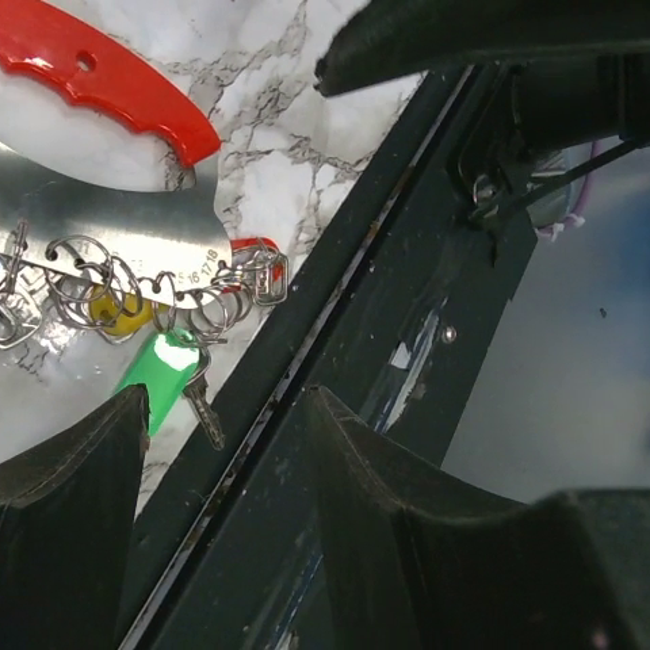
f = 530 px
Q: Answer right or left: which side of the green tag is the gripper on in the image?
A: right
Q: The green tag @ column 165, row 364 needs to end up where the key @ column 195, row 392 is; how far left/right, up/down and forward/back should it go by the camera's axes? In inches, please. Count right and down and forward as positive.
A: [+0.4, +0.5, +0.6]
